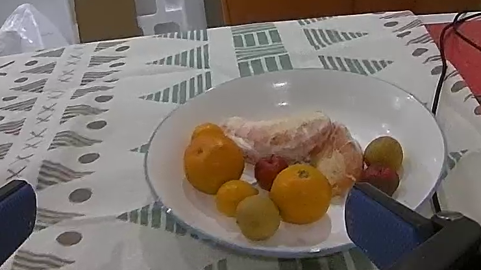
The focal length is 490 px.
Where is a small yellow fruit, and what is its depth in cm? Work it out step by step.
Pixel: (233, 192)
Opposite edges: (218, 210), (247, 182)
Size in the image = √((247 - 218)² + (210 - 182)²) = 40 px
Physical size ≈ 2.5 cm
Depth = focal length · physical size / size in the image = 490 · 2.5 / 40 = 30.6 cm
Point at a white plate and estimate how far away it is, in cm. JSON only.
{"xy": [374, 107], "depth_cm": 35.8}
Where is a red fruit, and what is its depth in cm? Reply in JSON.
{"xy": [269, 166], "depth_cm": 32.3}
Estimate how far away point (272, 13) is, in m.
0.772
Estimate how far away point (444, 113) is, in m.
0.361
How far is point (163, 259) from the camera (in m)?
0.287
